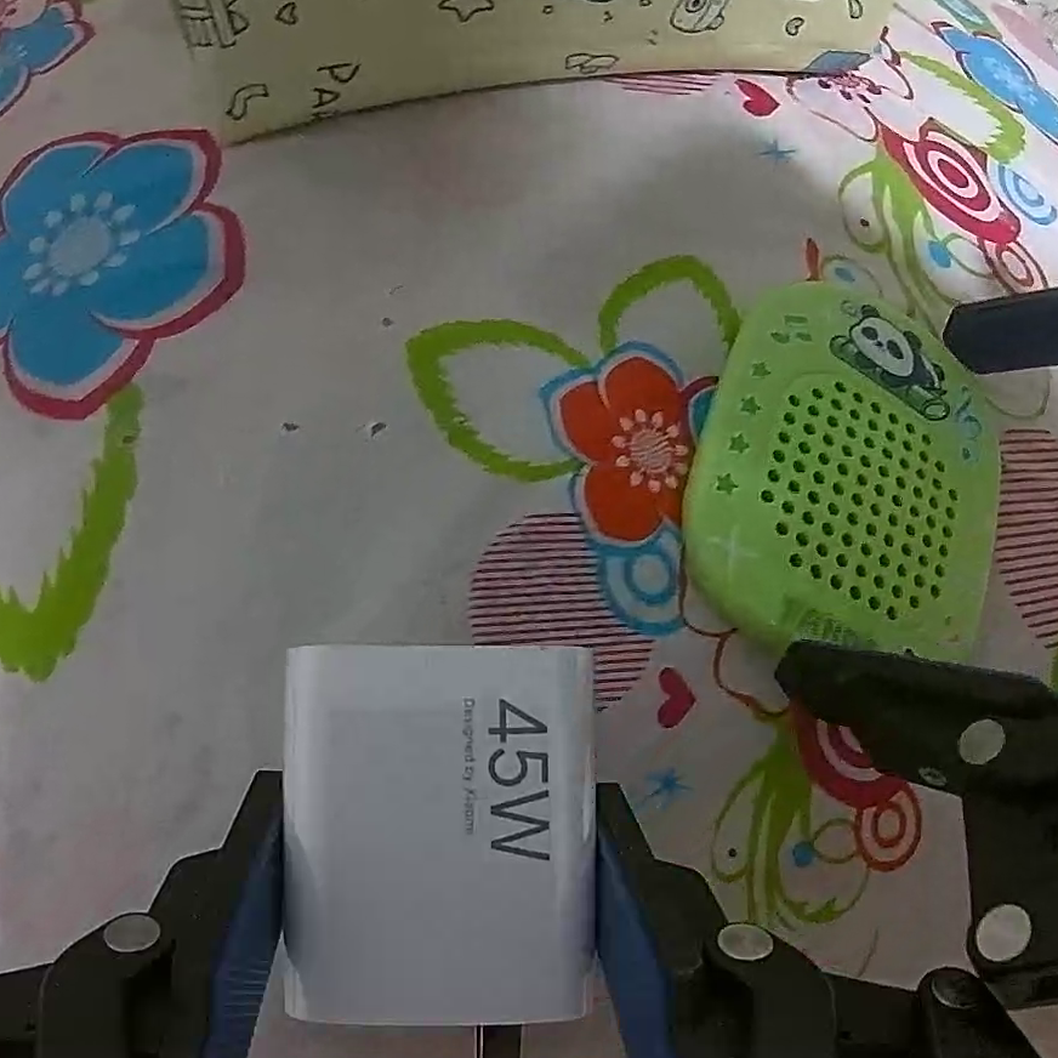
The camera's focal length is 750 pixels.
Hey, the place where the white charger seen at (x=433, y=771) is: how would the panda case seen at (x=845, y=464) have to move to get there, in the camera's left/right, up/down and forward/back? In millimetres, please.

83 millimetres left, 51 millimetres down, 32 millimetres back.

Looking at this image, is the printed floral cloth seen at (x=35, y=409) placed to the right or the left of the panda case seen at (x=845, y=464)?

Left.

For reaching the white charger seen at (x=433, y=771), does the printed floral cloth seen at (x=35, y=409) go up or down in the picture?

Down.

